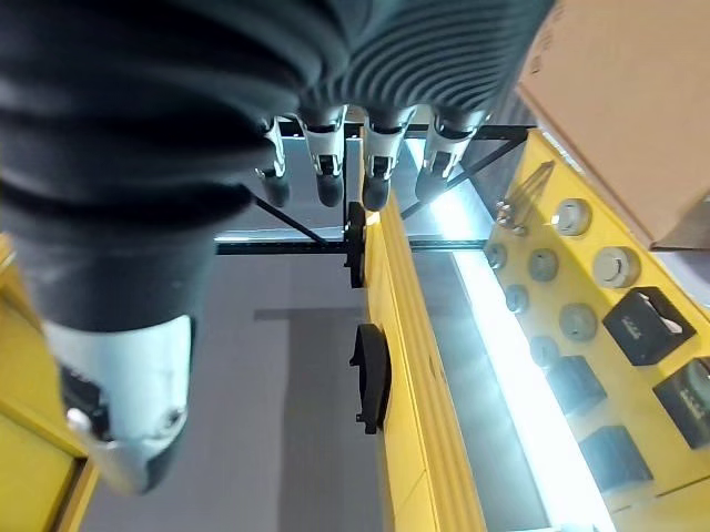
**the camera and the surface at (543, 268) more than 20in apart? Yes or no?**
Yes.

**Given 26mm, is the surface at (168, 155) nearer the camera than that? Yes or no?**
No.

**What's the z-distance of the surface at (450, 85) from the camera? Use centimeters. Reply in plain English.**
From the lens, the surface at (450, 85) is about 9.6cm away.

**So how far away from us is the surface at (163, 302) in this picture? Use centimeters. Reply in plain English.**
The surface at (163, 302) has a depth from the camera of 8.2cm.

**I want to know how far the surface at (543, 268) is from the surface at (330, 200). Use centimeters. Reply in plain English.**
The straight-line distance between the surface at (543, 268) and the surface at (330, 200) is 91.9cm.

